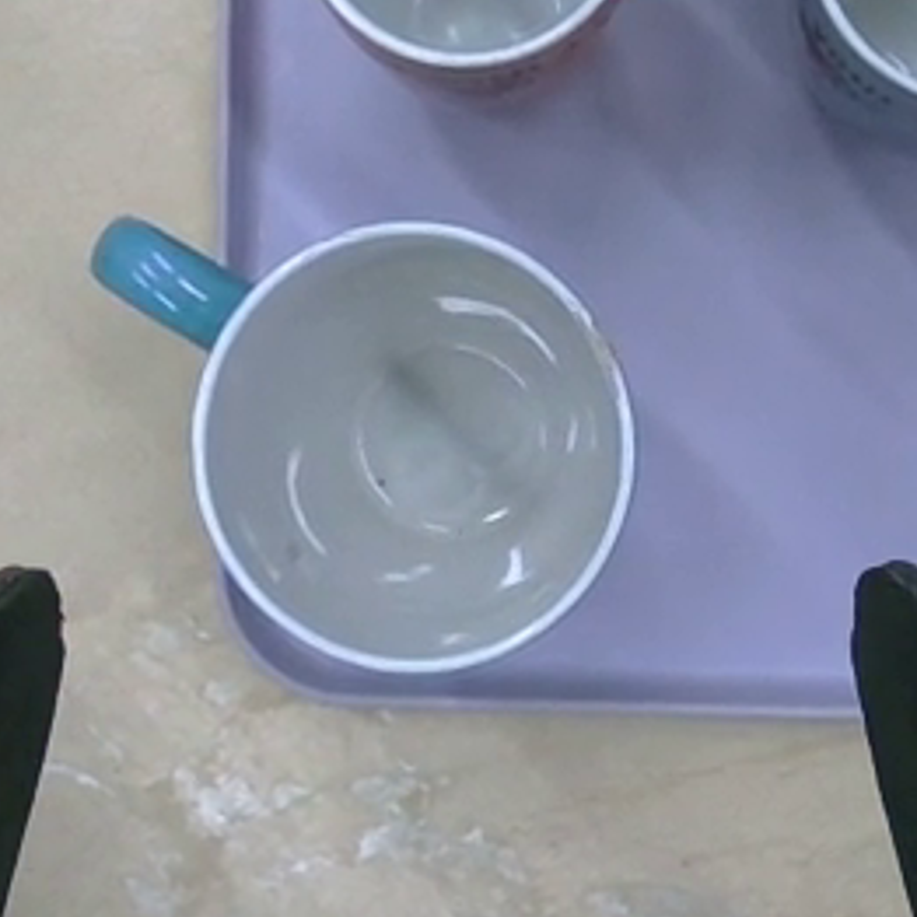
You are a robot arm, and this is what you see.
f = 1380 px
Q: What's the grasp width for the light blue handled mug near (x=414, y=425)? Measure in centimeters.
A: 7.9 centimeters wide.
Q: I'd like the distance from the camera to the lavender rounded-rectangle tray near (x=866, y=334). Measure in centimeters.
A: Its depth is about 34.7 centimeters.
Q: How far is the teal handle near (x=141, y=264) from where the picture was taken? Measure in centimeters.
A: Its depth is about 26.8 centimeters.
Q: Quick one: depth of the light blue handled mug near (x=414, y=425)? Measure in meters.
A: Looks like 0.347 meters.
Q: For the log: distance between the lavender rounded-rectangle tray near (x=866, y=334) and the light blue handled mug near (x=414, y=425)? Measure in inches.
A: Approximately 4.6 inches.
